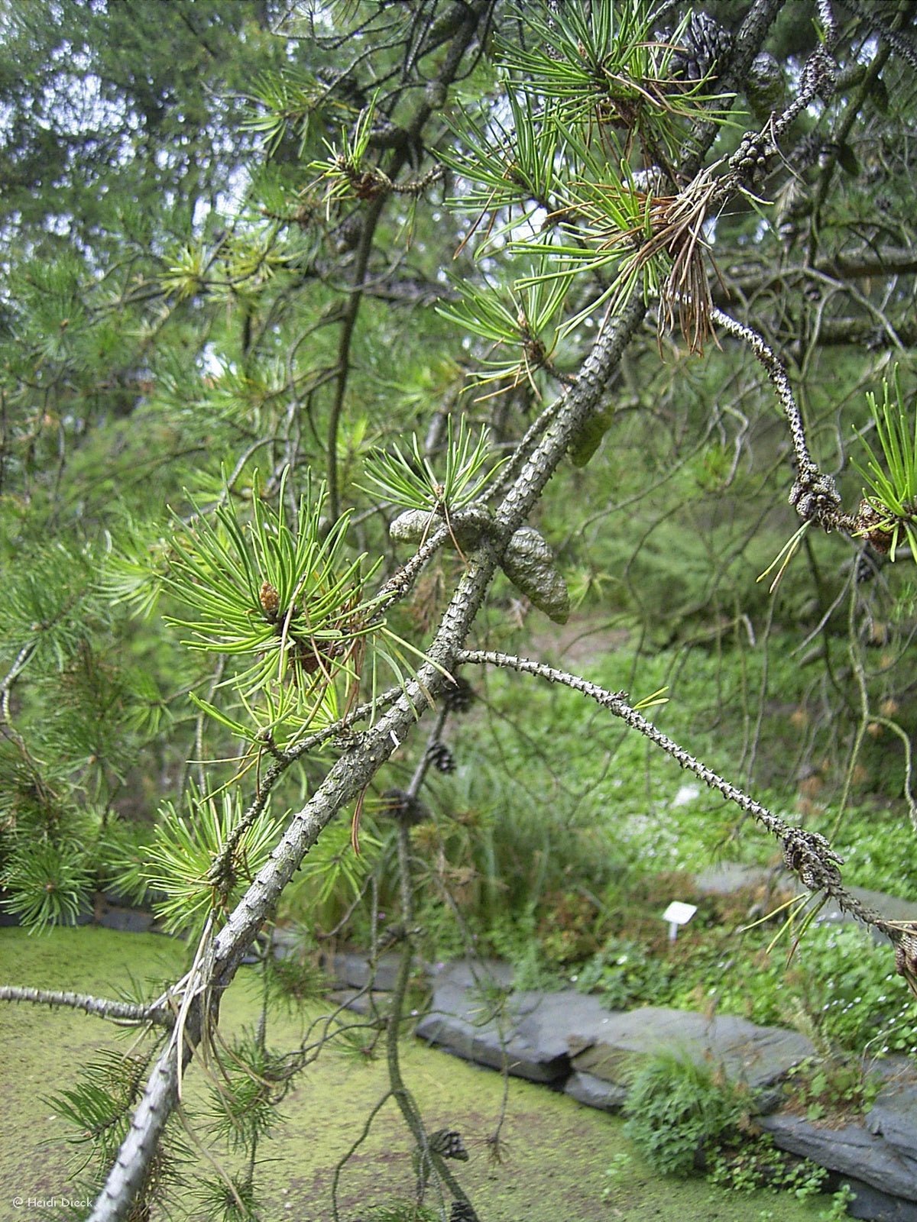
Q1. the depth at the dark green foliage near column 680, row 1111? Round it. Don't use digits.
A1. Three hundred thirty-six centimetres

Q2. Tell me the distance from the viewpoint to the flat slate stone near column 695, row 1042. Round it. Don't use digits.
A2. Three hundred seventy-three centimetres

Q3. I wonder if the surface at column 101, row 685 is further away from the camera than the surface at column 892, row 196. Reply YES or NO.
A3. NO

Q4. What's the camera depth reading for the surface at column 572, row 848? Round it. Don't use digits.
A4. Five hundred nineteen centimetres

Q5. If you stretched a string from the dark green foliage near column 680, row 1111 straight to the flat slate stone near column 695, row 1042, how long would it be? Round it. Don't use digits.
A5. Thirty-eight centimetres

Q6. Let me know the depth of the surface at column 565, row 932. Round it. Don't use digits.
A6. Four hundred seventy-seven centimetres

Q7. Distance of the surface at column 101, row 685 relative to the surface at column 572, row 848? Round it. Don't use digits.
A7. Two hundred seventy-four centimetres

